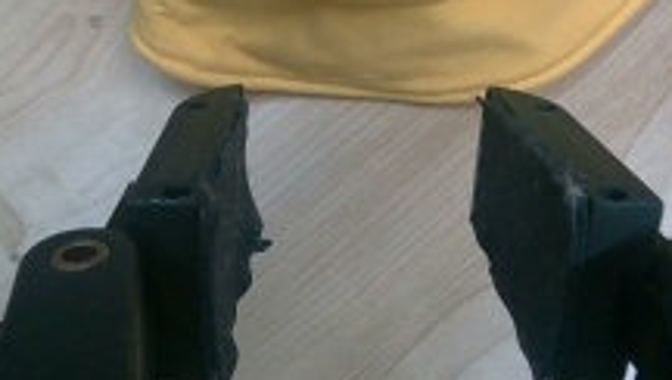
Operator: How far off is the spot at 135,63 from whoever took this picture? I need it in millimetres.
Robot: 213
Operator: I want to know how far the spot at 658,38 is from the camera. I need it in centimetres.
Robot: 20.7
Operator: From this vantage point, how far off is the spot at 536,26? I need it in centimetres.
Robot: 18.9
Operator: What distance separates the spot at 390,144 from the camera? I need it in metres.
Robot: 0.205
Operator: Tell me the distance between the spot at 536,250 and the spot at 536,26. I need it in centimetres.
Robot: 11.9
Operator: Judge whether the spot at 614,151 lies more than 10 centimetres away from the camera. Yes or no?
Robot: Yes.
